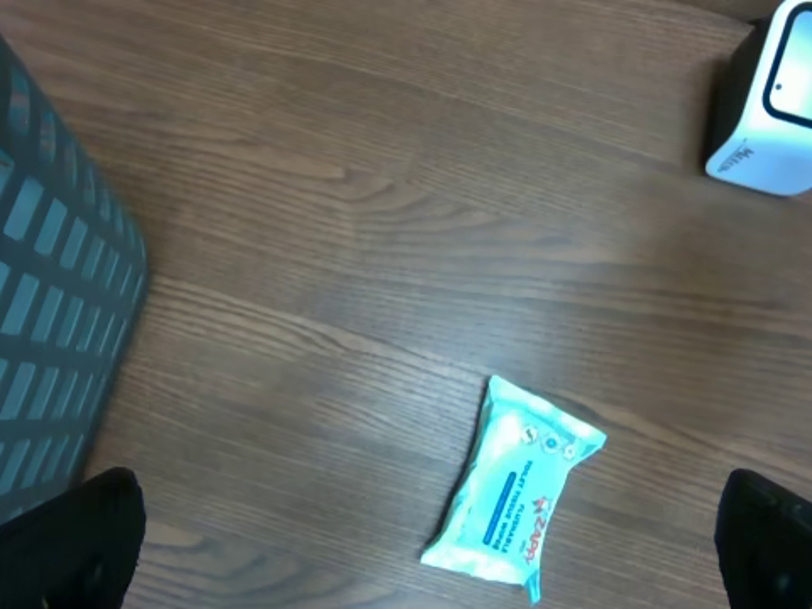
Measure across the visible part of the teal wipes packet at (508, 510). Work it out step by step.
True span ~ 12.3 cm
Endpoints: (483, 577), (550, 403)
Apparent span = sqrt((550 - 483)**2 + (577 - 403)**2) = 186 px
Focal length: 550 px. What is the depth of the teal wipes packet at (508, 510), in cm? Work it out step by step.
Distance from the camera = focal length * true span / apparent span = 550 * 12.3 / 186 = 36.4 cm
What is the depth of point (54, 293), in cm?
26.3
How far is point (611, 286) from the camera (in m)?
0.430
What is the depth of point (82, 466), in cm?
36.0
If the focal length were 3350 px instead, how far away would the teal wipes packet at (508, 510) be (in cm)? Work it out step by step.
Distance from the camera = focal length * true span / apparent span = 3350 * 12.3 / 186 = 221.5 cm
